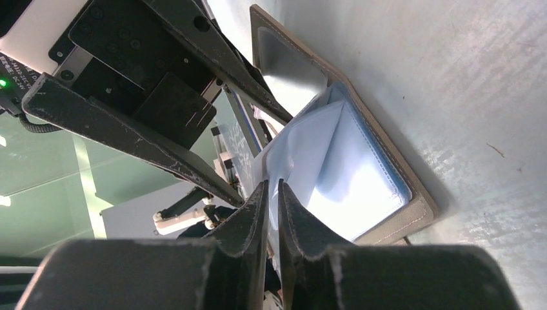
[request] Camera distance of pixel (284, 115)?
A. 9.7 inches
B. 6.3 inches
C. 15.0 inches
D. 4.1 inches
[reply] B
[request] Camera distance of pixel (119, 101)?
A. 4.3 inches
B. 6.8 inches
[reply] B
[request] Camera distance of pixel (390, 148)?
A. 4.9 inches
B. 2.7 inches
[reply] A
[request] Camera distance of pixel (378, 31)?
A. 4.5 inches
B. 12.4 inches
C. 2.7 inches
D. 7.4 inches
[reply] A
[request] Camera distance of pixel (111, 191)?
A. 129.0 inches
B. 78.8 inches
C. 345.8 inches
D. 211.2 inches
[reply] B
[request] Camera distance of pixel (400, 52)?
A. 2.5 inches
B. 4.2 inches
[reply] B
